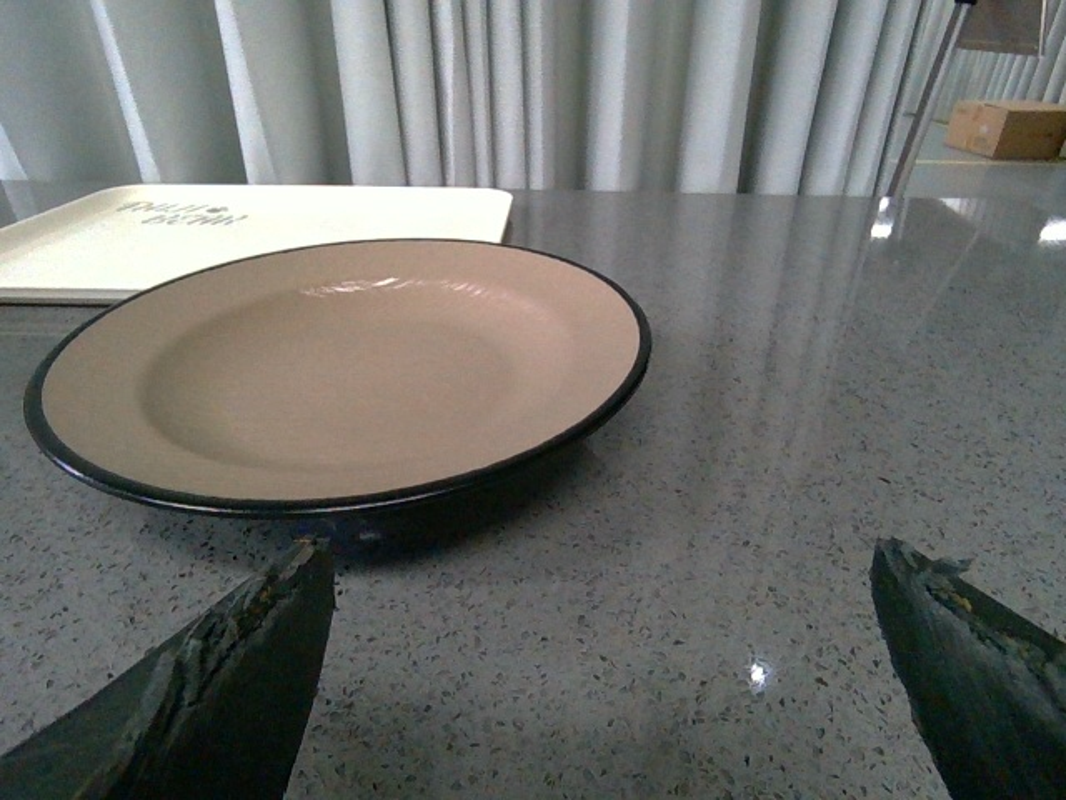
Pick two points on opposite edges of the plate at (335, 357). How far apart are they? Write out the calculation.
Real size ≈ 19.7 cm
Edges: (25, 410), (644, 376)
Size in pixels = sqrt((644 - 25)^2 + (410 - 376)^2) = 620 px
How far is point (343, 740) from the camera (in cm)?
16.4
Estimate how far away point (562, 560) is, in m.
0.218
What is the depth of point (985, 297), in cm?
43.3
